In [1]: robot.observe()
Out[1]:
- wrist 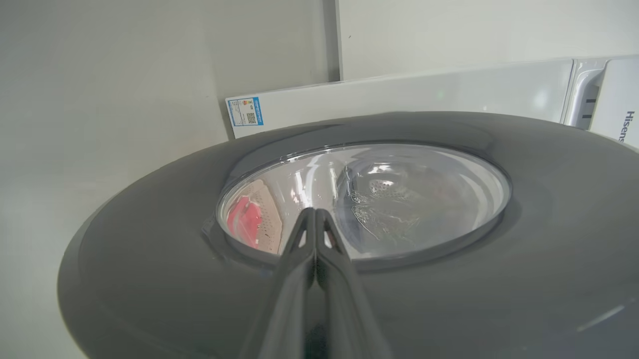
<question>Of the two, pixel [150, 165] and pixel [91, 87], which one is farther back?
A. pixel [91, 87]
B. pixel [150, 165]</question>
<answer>B. pixel [150, 165]</answer>
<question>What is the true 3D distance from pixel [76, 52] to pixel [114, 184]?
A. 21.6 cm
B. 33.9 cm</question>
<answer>A. 21.6 cm</answer>
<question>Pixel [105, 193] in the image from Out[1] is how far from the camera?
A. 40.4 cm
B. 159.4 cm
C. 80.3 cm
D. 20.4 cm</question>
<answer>A. 40.4 cm</answer>
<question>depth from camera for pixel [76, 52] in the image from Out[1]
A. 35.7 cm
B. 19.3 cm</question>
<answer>A. 35.7 cm</answer>
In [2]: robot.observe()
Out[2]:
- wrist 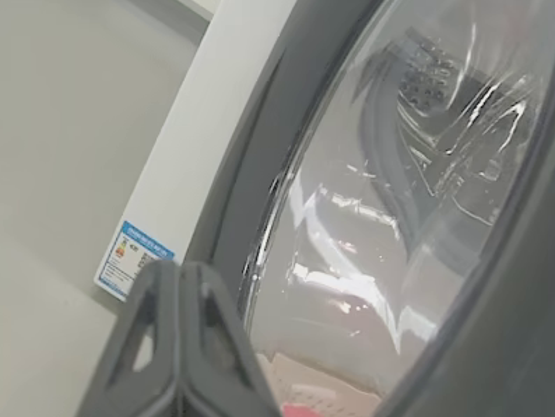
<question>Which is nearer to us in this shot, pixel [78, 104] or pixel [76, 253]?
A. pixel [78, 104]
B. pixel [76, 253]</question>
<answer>B. pixel [76, 253]</answer>
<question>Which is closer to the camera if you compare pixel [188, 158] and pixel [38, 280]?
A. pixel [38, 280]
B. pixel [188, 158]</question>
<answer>B. pixel [188, 158]</answer>
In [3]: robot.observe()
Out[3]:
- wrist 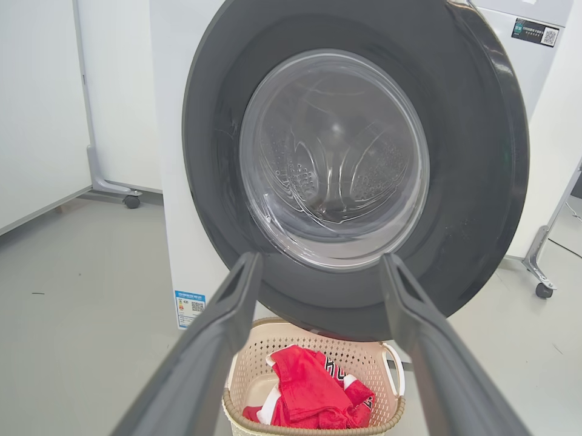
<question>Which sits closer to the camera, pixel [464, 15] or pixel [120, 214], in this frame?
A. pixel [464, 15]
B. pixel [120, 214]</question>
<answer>A. pixel [464, 15]</answer>
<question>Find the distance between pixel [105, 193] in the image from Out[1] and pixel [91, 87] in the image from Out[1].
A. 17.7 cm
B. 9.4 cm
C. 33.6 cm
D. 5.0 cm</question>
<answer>A. 17.7 cm</answer>
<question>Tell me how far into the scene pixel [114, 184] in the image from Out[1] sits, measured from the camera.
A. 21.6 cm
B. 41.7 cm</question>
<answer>B. 41.7 cm</answer>
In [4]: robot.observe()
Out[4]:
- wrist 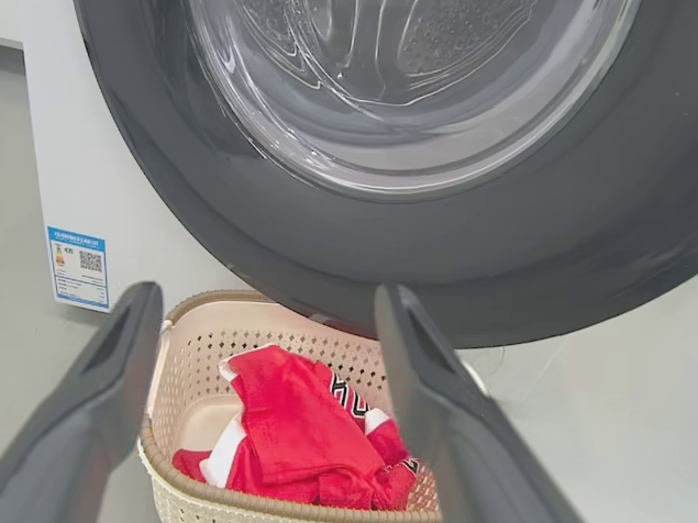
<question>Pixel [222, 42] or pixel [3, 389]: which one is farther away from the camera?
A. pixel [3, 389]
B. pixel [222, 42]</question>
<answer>A. pixel [3, 389]</answer>
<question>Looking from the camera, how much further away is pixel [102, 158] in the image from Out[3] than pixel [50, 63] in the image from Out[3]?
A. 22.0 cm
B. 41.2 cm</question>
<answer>A. 22.0 cm</answer>
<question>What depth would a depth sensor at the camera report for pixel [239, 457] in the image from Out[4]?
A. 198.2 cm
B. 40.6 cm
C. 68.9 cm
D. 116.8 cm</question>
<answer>B. 40.6 cm</answer>
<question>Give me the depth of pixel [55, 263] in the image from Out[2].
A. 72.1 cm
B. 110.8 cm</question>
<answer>A. 72.1 cm</answer>
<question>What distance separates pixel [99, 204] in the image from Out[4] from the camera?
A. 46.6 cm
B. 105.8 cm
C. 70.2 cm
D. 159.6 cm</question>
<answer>A. 46.6 cm</answer>
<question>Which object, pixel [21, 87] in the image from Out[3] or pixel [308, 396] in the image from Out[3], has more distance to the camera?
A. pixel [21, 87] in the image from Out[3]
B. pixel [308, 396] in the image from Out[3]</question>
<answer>A. pixel [21, 87] in the image from Out[3]</answer>
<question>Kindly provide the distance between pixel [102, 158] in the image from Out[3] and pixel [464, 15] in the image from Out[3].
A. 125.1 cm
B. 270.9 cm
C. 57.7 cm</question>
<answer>A. 125.1 cm</answer>
